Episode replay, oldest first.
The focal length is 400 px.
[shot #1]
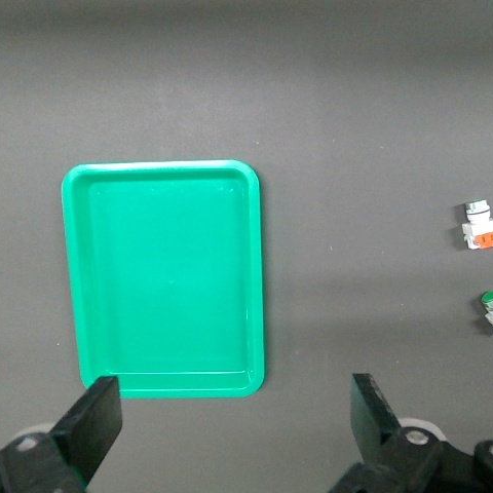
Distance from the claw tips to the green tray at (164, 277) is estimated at 43cm.
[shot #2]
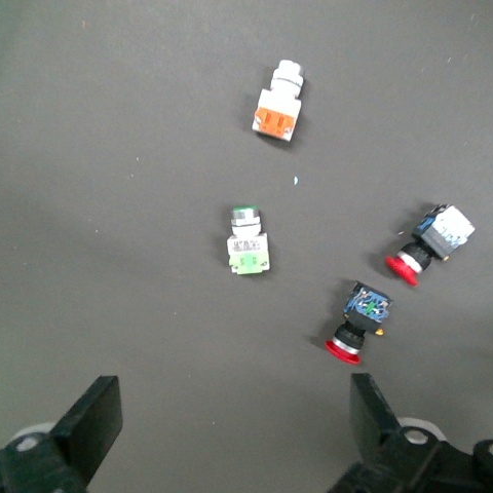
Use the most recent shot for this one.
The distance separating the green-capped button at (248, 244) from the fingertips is 22cm.
